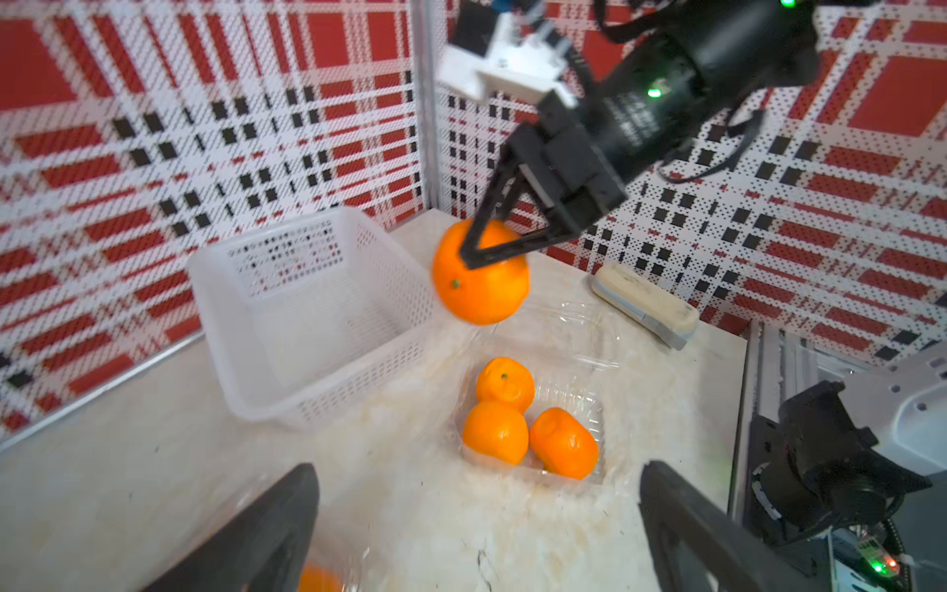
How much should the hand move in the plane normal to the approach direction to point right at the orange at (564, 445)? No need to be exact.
Right by 9 cm; down by 20 cm.

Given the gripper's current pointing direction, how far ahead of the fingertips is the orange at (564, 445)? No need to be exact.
18 cm.

